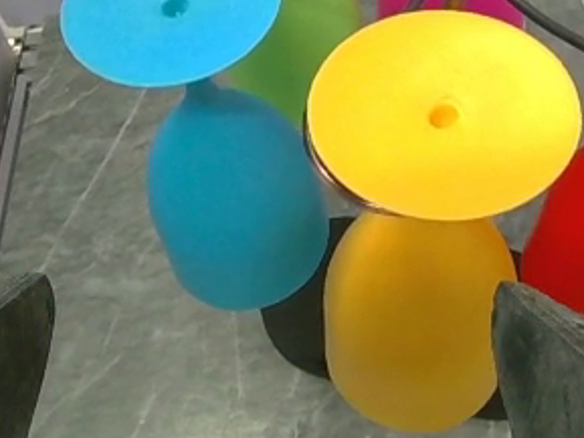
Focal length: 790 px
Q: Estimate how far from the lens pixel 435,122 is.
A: That's 9.0 inches.
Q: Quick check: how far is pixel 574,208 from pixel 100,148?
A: About 17.6 inches, straight-line.
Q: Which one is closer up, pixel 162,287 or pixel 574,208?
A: Pixel 574,208 is nearer the lens.
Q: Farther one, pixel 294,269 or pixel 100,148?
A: I think pixel 100,148.
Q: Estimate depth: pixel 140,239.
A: It's 24.1 inches away.
